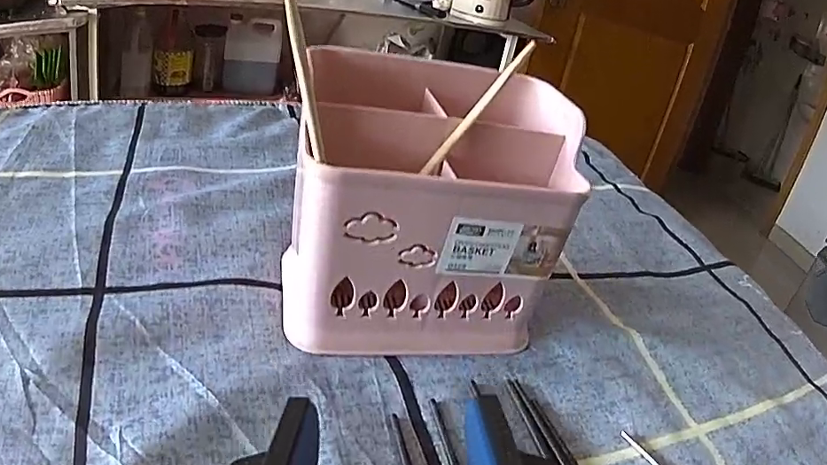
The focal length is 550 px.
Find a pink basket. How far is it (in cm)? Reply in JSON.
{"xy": [398, 259], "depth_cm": 26.6}
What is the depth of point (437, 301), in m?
0.291
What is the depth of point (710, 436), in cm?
27.8
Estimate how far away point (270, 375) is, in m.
0.263
